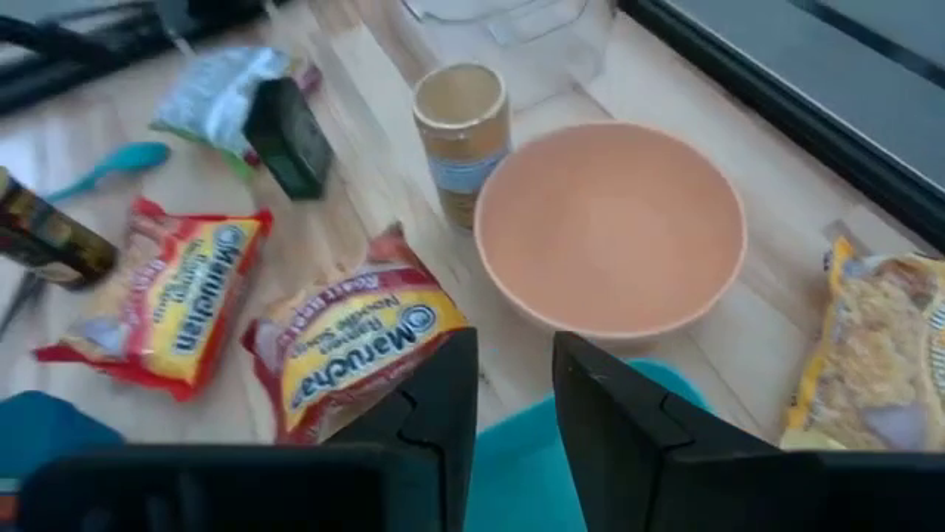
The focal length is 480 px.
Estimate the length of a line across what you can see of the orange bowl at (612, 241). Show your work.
Real size ≈ 14.6 cm
Edges: (476, 231), (744, 231)
Size in the image = 744 − 476 = 268 px
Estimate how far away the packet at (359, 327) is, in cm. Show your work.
Real size ≈ 12.4 cm
Edges: (268, 392), (433, 276)
Size in the image = √((433 − 268)² + (392 − 276)²) = 202 px
Depth = focal length × real size ÷ size in the image = 480 × 12.4 ÷ 202 = 29.5 cm
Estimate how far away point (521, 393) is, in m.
0.302
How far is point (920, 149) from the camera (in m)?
1.382
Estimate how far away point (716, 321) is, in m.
0.309
